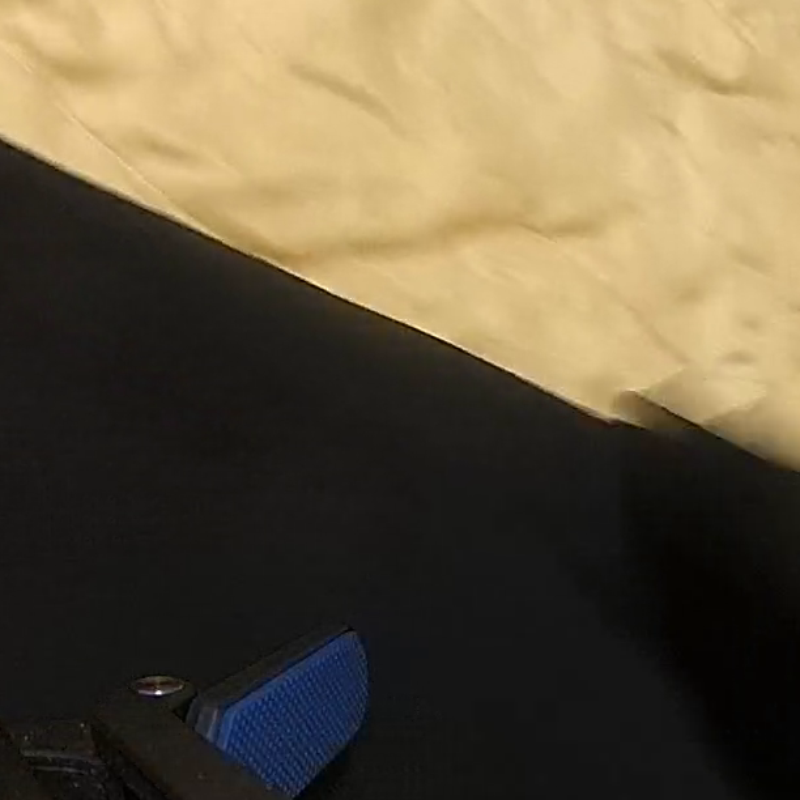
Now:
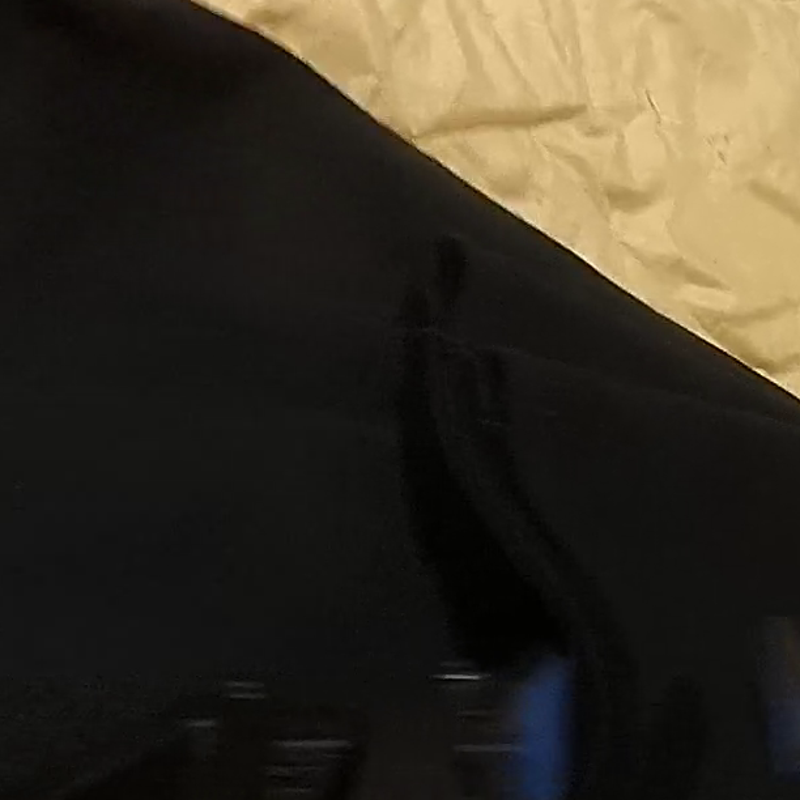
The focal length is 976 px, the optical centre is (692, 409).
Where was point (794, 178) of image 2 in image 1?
[364, 64]
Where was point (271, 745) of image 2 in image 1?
on the gripper
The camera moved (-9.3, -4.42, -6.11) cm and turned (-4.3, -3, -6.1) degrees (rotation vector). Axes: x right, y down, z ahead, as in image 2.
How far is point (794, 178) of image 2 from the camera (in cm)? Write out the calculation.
Same point in image 1: (364, 64)
Lens distortion: too large to triangulate
Depth by eye ≈ 28.9 cm
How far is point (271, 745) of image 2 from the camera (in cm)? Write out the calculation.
Same point in image 1: it moves with the camera, so can't triangulate
Depth by eye ≈ 8.7 cm
